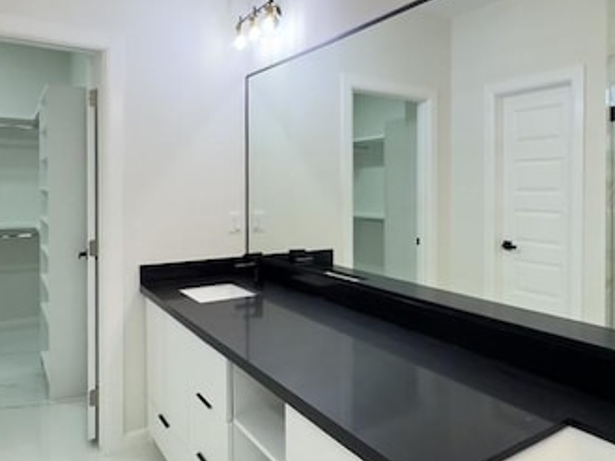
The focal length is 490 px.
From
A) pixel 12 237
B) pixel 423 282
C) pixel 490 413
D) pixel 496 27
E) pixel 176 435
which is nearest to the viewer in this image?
pixel 490 413

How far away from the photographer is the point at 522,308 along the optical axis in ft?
4.63

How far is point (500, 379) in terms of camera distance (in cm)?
125

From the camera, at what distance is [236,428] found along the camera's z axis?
1.66 m

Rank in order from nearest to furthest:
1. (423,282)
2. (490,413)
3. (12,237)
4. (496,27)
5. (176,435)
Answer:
(490,413)
(496,27)
(423,282)
(176,435)
(12,237)

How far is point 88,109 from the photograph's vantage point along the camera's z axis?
2.67 metres

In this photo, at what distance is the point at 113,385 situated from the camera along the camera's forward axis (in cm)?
267

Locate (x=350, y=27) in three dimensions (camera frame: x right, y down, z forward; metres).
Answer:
(0.19, -0.85, 2.00)

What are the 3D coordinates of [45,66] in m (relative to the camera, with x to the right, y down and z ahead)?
(-2.40, -1.56, 4.86)

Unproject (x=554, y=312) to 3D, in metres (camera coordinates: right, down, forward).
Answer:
(0.70, 0.23, 1.33)

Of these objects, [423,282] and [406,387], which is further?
[423,282]

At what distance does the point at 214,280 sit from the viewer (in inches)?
109

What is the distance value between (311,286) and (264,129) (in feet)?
3.11

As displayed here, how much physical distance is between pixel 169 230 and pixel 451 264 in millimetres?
1633

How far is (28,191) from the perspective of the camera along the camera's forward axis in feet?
16.3

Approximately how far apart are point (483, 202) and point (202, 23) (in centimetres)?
197

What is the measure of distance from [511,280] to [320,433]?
725 millimetres

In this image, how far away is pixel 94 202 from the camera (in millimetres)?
2669

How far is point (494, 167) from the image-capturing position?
1442 mm

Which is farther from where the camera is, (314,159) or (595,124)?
(314,159)

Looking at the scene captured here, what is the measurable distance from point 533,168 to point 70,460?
2.56 m

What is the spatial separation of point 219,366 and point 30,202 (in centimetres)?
406

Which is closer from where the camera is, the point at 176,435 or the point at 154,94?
the point at 176,435
